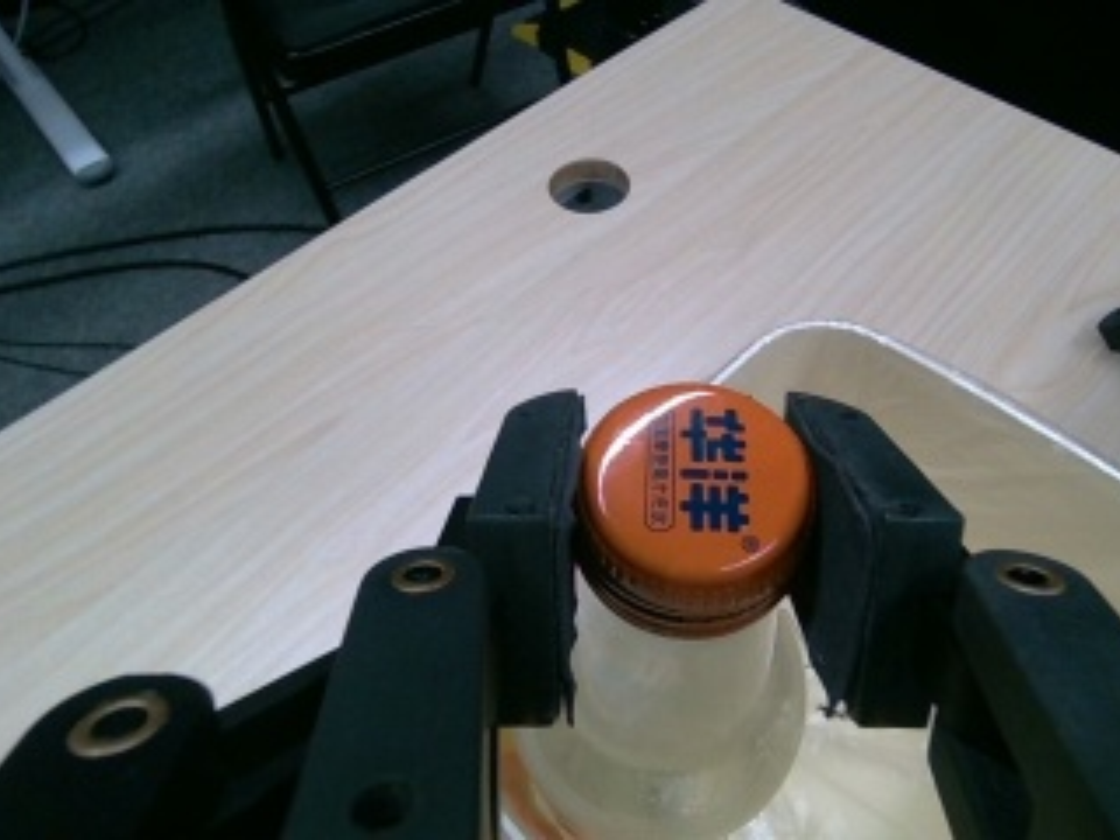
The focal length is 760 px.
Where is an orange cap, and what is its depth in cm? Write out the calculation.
Position in the image: (694, 498)
Opposite edges: (696, 386), (696, 635)
Size in pixels = 635 − 386 = 249 px
Real size ≈ 3.0 cm
Depth = focal length × real size / size in pixels = 760 × 3.0 / 249 = 9.2 cm
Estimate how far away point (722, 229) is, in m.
0.442
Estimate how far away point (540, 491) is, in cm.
8.0
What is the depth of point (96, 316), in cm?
126.1
